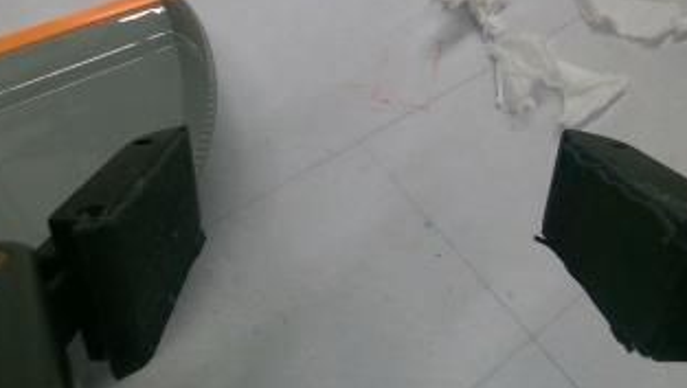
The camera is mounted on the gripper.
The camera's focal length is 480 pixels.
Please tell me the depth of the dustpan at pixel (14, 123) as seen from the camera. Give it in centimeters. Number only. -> 18.0
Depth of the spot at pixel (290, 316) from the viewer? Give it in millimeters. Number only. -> 149
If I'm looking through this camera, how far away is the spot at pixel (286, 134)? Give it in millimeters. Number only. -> 185
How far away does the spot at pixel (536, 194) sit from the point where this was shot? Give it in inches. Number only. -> 6.9
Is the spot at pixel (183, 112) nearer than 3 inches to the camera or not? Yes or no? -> no
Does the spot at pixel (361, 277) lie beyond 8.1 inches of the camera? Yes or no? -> no
